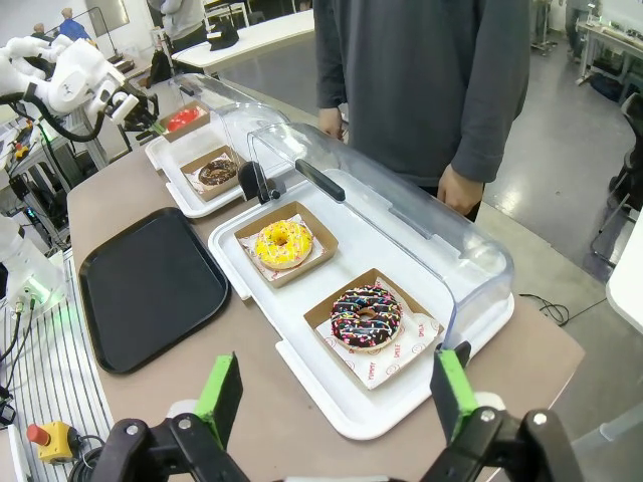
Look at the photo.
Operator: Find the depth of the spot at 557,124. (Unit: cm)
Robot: 223 centimetres.
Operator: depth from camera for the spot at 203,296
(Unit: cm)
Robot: 58 centimetres.
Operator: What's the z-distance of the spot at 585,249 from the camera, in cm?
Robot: 147 centimetres.
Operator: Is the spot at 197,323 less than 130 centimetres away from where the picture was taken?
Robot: Yes.
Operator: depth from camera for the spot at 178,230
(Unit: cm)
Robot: 70 centimetres.
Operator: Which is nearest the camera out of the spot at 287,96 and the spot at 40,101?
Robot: The spot at 40,101.
